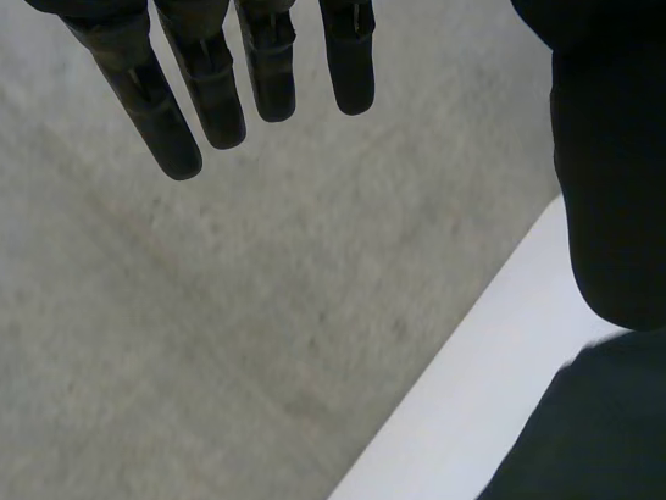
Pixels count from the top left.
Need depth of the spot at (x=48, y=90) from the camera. Roughly 23.7 inches.
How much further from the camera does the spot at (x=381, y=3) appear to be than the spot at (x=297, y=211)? Roughly 6.2 inches farther from the camera.
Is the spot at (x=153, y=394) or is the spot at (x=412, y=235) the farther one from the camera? The spot at (x=412, y=235), I'd say.
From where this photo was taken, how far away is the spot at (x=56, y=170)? I'd estimate 22.9 inches.
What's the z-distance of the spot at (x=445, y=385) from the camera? It's about 24.3 inches away.
